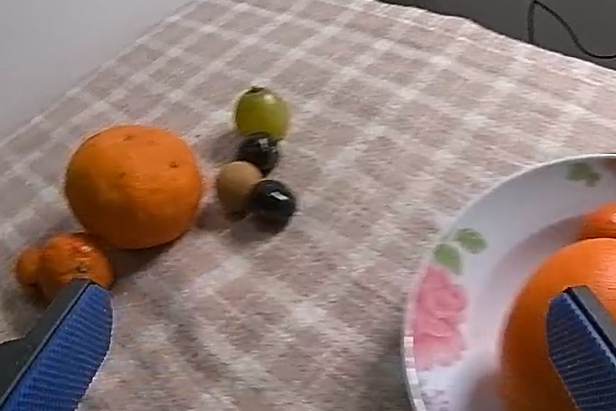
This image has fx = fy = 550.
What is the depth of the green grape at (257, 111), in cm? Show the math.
Actual size ≈ 3.3 cm
Edges: (235, 109), (289, 116)
Size in the image = sqrt((289 - 235)^2 + (116 - 109)^2) = 54 px
Distance = focal length * actual size / size in the image = 550 * 3.3 / 54 = 33.6 cm
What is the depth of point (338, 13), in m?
0.438
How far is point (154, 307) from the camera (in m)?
0.252
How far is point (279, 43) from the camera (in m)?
0.419
